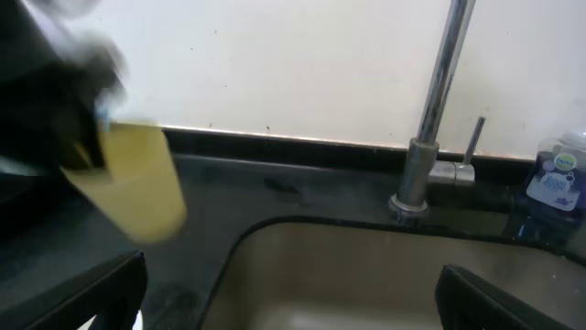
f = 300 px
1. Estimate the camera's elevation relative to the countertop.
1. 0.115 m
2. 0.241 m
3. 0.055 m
2
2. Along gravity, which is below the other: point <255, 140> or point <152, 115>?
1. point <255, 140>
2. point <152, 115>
1
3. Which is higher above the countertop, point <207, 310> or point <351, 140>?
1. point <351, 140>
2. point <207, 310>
1
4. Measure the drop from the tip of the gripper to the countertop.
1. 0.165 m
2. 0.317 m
1
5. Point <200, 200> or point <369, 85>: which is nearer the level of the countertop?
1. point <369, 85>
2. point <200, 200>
2
